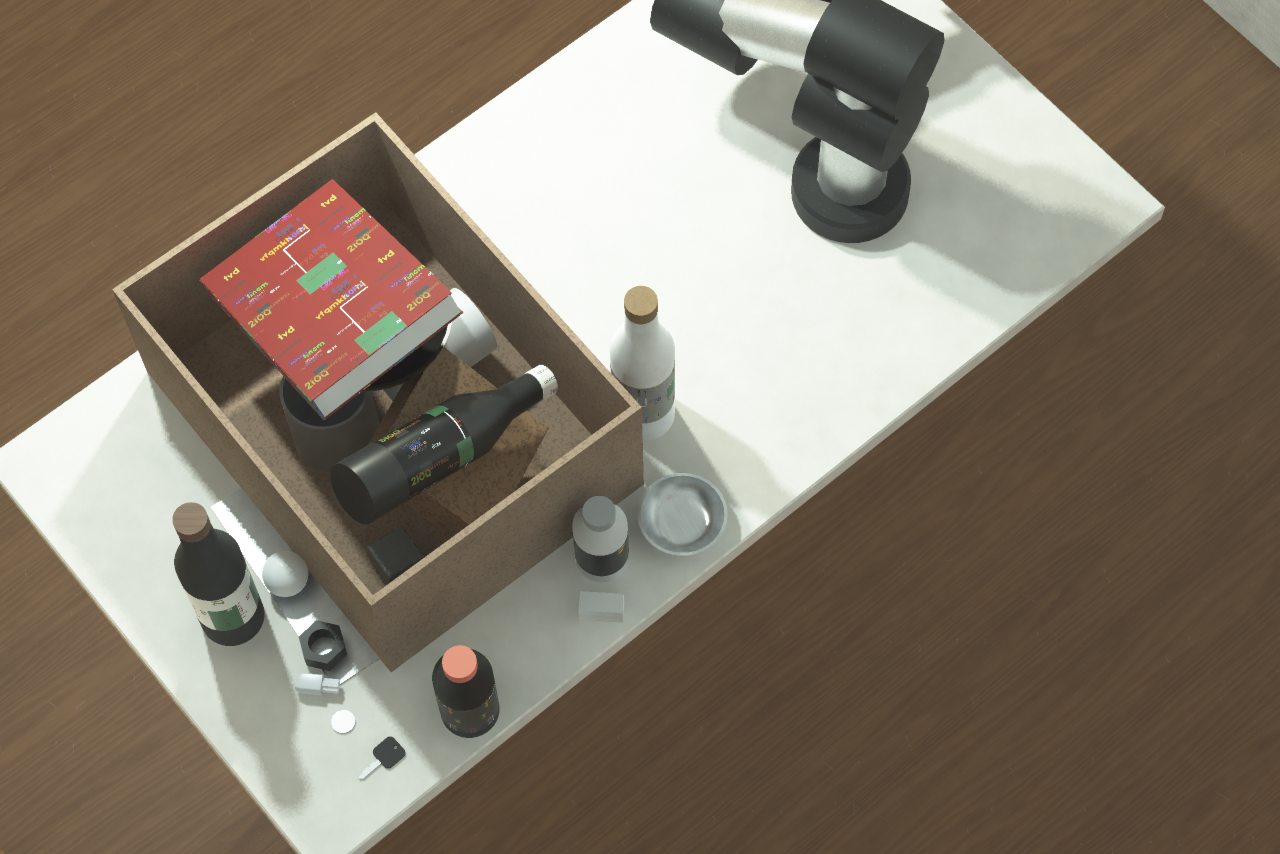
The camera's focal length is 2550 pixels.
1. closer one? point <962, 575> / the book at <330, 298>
The book at <330, 298>
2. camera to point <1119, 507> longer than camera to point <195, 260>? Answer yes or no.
Yes
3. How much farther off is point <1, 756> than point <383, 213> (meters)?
About 0.59 meters
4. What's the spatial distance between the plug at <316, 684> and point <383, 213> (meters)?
About 0.50 meters
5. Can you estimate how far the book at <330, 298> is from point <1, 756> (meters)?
About 1.12 meters
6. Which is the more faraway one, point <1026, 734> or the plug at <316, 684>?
Point <1026, 734>
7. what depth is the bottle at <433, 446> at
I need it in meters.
About 2.24 meters
